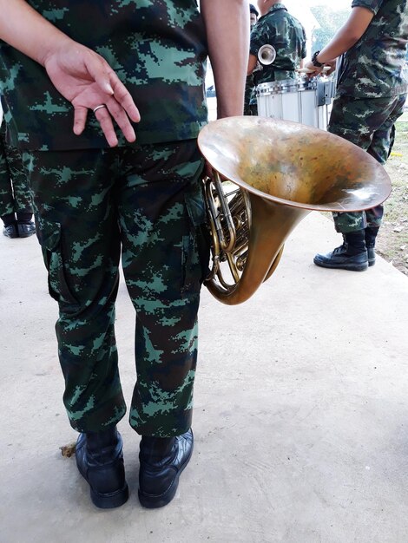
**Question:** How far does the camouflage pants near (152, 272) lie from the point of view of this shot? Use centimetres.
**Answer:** Maybe 146.2 cm.

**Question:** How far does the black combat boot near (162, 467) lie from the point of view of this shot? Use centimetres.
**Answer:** Maybe 161.1 cm.

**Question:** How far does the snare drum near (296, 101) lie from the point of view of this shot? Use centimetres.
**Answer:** Maybe 333.7 cm.

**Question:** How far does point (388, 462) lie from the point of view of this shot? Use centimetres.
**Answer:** Maybe 170.8 cm.

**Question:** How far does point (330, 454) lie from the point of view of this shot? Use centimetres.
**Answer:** Maybe 173.5 cm.

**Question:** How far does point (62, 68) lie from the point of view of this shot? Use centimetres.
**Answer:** Maybe 126.3 cm.

